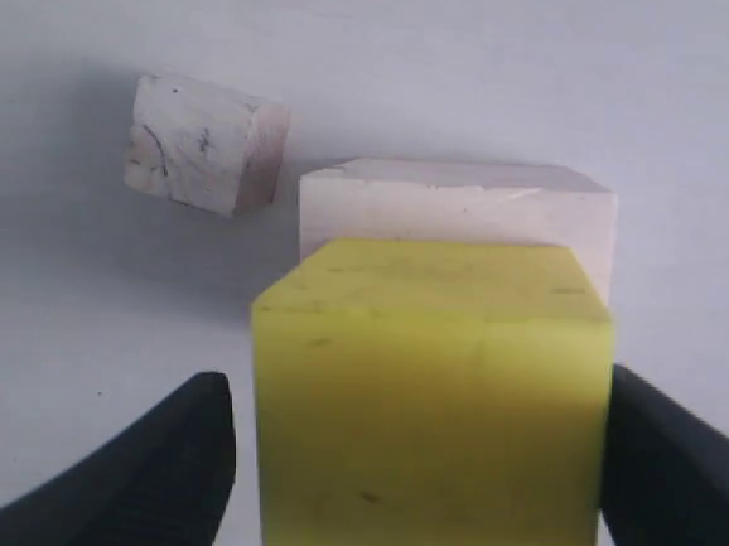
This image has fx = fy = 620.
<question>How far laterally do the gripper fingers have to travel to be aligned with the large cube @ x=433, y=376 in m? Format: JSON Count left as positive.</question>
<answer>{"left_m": -0.003}</answer>
